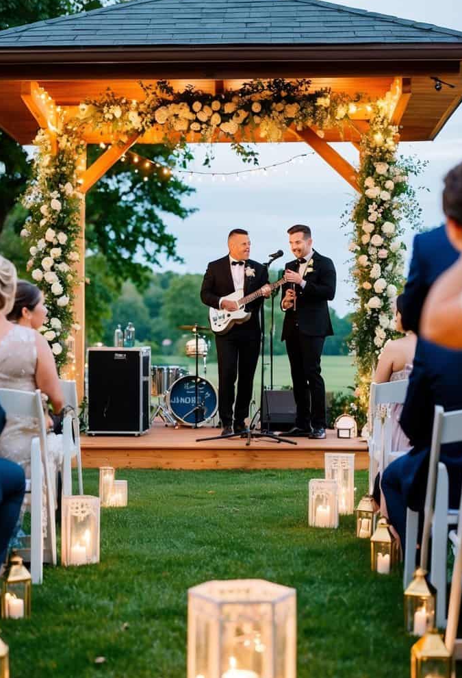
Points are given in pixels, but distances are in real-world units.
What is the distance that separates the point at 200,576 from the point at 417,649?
6.47ft

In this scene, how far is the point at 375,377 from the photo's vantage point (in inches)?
238

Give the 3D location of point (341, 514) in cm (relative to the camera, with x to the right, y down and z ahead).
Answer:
(74, 117, 704)

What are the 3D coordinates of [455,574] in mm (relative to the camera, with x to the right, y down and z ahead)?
(713, 747, 3345)

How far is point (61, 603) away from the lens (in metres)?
4.50

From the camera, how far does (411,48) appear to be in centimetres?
926

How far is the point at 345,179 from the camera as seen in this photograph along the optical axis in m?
10.9

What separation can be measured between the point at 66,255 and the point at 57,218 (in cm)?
38

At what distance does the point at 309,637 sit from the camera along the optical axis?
3.99 meters

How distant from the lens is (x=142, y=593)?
183 inches

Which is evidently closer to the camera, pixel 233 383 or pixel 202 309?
pixel 233 383

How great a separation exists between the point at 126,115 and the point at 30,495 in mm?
5943

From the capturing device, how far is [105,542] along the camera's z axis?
5.96m

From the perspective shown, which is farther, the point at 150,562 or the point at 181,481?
the point at 181,481

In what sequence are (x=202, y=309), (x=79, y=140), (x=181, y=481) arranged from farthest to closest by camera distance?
(x=202, y=309) > (x=79, y=140) > (x=181, y=481)

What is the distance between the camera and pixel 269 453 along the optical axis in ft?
31.6

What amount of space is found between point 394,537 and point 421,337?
1.65 m

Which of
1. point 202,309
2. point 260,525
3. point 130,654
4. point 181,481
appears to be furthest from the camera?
point 202,309

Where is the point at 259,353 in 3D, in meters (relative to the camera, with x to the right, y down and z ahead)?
(0.28, 0.14, 10.48)

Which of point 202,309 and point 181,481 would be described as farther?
point 202,309

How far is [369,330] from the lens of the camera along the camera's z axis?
34.2ft

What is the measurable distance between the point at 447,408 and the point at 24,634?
185 centimetres

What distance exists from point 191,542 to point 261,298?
4.27 metres
